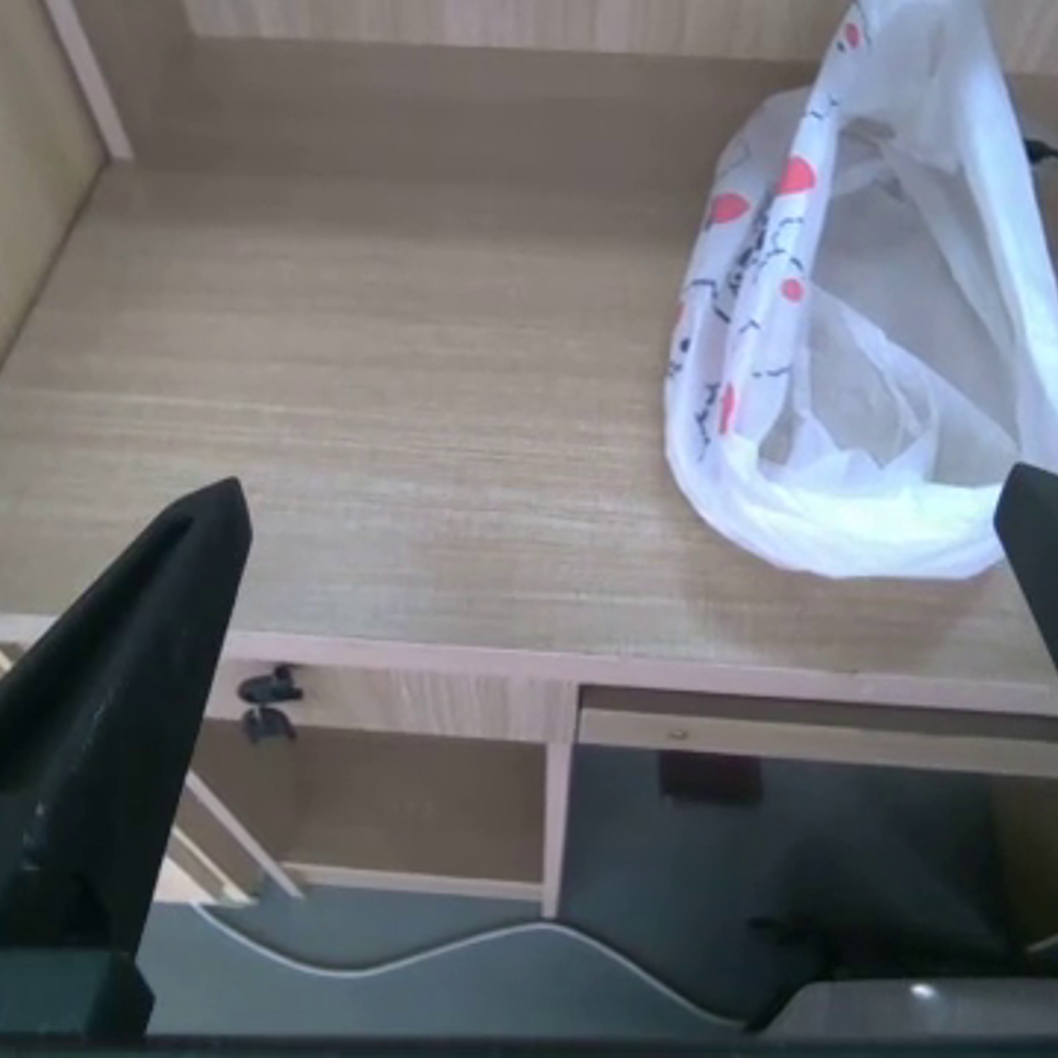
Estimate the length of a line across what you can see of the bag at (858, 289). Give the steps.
Physical size ≈ 16.9 cm
Edge pixels: (683, 289), (1056, 289)
Size in the image = 1056 - 683 = 373 px
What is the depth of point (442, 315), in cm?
54.1
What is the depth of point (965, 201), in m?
0.550
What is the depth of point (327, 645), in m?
0.436
